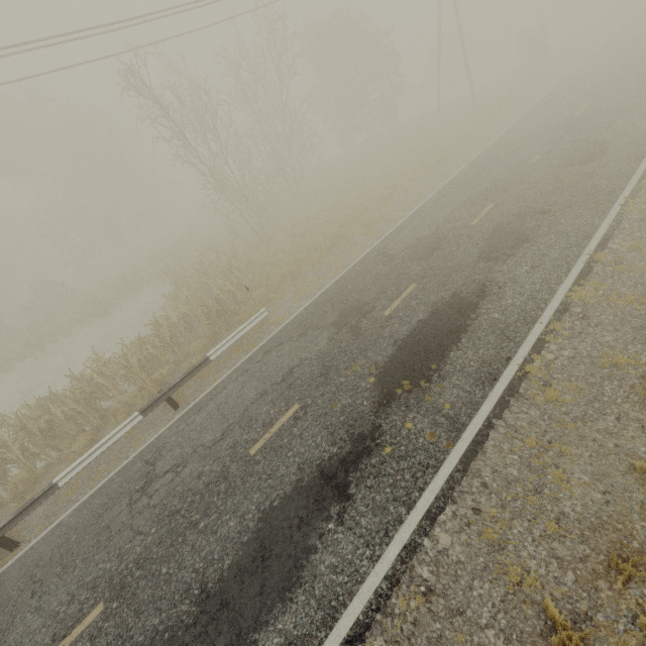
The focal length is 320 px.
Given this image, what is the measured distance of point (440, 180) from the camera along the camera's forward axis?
16.9 meters

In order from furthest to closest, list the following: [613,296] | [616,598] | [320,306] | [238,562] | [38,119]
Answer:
1. [38,119]
2. [320,306]
3. [613,296]
4. [238,562]
5. [616,598]

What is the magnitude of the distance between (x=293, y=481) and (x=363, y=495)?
1481 mm

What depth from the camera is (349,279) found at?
1205 cm

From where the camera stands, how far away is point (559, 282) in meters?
7.69

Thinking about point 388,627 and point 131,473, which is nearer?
point 388,627

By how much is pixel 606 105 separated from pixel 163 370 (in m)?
22.3

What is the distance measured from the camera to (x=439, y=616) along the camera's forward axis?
423 cm

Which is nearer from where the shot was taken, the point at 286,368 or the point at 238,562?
the point at 238,562

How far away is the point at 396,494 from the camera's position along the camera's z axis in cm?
546

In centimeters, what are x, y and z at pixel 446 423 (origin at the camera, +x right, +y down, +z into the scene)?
(232, 189, 607)

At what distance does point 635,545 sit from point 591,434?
1547 millimetres

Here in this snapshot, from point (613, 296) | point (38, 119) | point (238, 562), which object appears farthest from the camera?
point (38, 119)

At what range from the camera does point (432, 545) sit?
4828 millimetres

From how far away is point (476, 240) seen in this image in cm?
1037

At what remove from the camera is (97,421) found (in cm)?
1166

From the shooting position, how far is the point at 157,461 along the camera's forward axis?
849cm

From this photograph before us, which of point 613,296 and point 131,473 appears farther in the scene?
point 131,473

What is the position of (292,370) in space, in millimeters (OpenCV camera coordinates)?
(-865, 1346, 9070)

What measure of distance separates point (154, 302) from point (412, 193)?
17.7 meters

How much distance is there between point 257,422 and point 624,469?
22.5 ft

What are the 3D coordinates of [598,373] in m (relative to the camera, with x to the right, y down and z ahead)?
(4.96, 0.92, 5.82)
